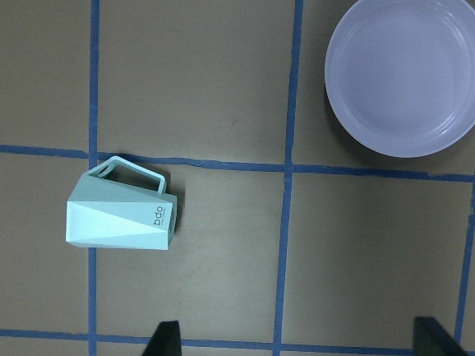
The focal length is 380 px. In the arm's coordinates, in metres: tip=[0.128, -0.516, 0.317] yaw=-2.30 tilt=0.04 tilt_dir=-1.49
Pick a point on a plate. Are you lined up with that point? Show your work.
Plate: pixel (409, 61)
Where the gripper would land: (269, 214)
Gap right in the picture ~ 0.172 m
Gap up in the picture ~ 0.186 m
Picture right, in the arm's axes = (cos(yaw), sin(yaw)) = (cos(-2.30), sin(-2.30)) = (-0.666, -0.746)
Picture up, in the arm's axes = (-sin(yaw), cos(yaw)) = (0.746, -0.666)
Move = gap right * picture right + gap up * picture up = 0.172 * (-0.666, -0.746) + 0.186 * (0.746, -0.666) = (0.024, -0.252) m
Target = tip + move = (0.128, -0.516) + (0.024, -0.252) = (0.152, -0.768) m
Length of the move = sqrt(0.024**2 + (-0.252)**2) = 0.253 m
Lined up (within 0.02 m)? 0.253 >= 0.02, so no
